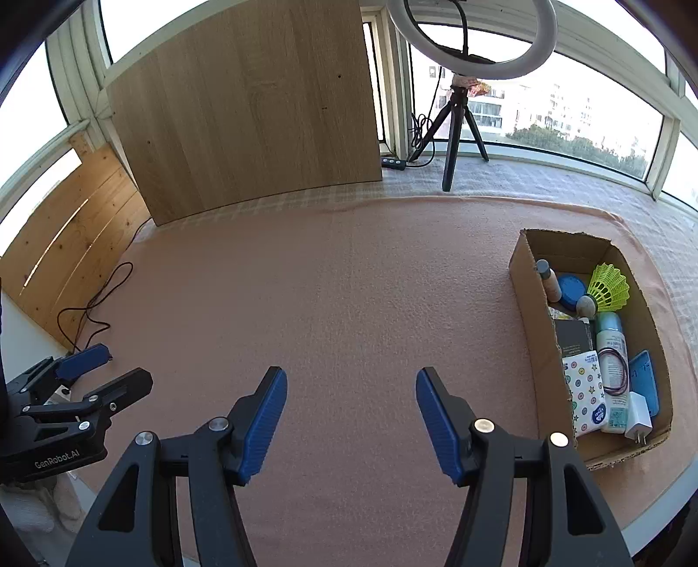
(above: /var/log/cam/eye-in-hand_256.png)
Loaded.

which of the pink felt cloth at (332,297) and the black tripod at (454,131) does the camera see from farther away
The black tripod.

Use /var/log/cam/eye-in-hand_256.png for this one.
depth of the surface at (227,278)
Roughly 36.5 cm.

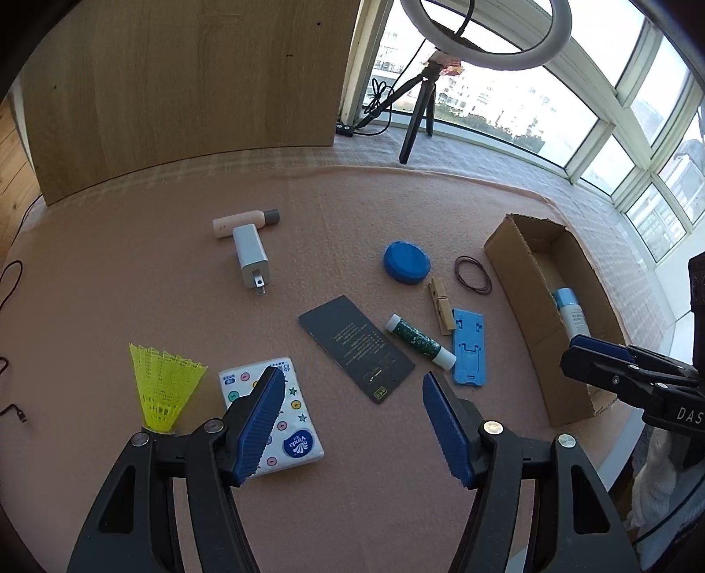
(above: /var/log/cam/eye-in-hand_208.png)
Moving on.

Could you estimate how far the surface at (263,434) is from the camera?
Roughly 8.5 cm.

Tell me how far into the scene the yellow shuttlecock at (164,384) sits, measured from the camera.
Roughly 14.1 cm.

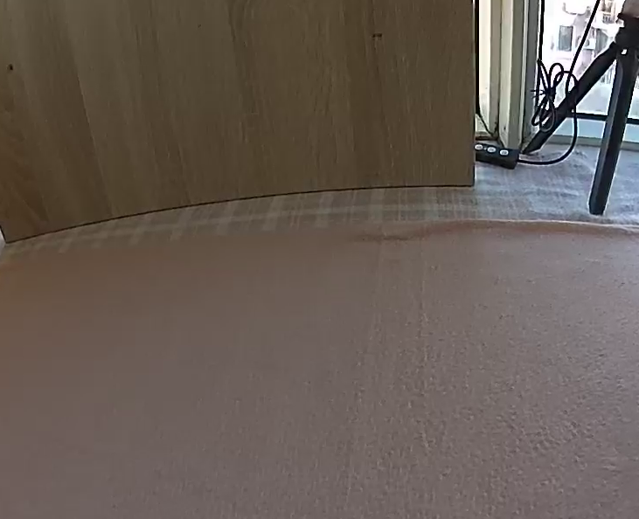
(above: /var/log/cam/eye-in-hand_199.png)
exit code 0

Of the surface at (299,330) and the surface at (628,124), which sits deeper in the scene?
The surface at (628,124).

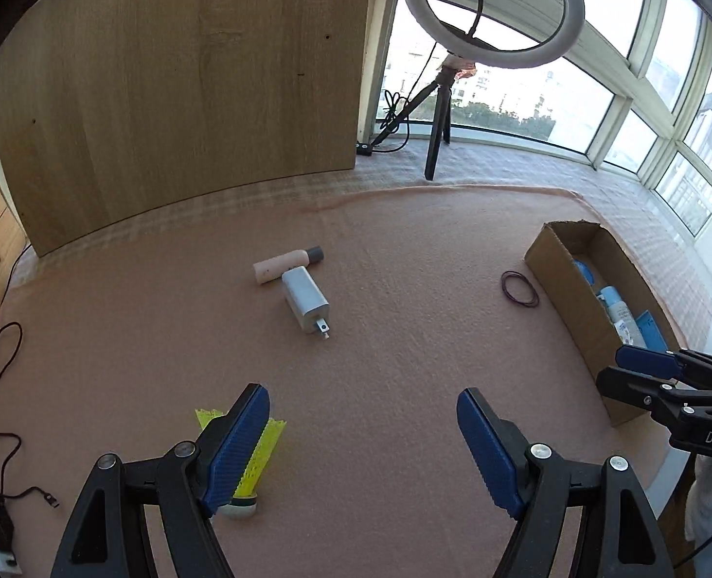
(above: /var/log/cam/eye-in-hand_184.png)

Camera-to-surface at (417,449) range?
Roughly 20.2 cm.

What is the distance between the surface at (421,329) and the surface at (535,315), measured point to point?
Roughly 14.5 cm.

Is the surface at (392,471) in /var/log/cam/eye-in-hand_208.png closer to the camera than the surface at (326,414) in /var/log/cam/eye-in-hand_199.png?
Yes.

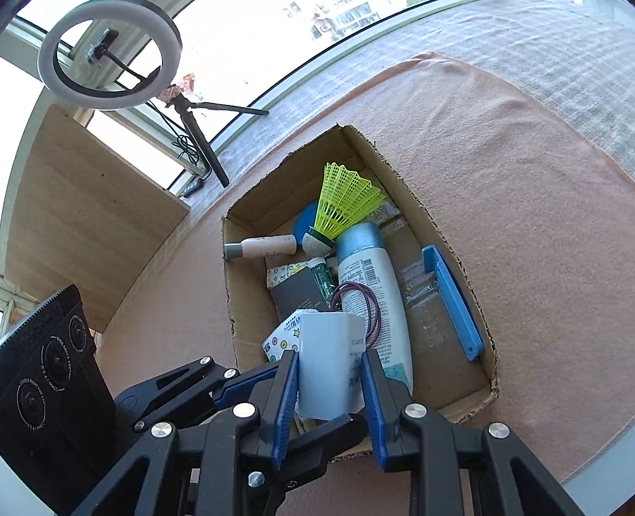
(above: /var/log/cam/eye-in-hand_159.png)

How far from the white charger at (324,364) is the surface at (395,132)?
Roughly 28.3 cm.

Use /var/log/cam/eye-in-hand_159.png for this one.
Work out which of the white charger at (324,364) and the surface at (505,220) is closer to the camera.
The white charger at (324,364).

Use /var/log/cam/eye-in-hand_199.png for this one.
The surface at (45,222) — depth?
Roughly 58.7 cm.

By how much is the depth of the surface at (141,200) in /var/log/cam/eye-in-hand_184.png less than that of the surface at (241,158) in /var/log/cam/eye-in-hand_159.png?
16.2 cm.

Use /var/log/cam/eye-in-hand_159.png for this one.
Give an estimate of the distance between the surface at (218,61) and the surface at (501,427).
Roughly 67.0 cm.

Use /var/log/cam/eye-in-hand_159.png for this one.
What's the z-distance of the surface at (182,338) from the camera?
Roughly 36.5 cm.

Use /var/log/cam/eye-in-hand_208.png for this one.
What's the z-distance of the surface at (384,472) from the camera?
Roughly 17.8 cm.

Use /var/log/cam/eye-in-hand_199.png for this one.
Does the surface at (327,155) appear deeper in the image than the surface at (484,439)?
Yes.

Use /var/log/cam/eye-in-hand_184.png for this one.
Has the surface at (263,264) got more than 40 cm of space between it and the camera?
No.

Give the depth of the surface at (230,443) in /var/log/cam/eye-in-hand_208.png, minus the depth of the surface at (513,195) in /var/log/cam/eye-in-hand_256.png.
-32.6 cm.

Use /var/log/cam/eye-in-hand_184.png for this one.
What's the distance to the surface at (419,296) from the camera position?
Roughly 29.4 cm.

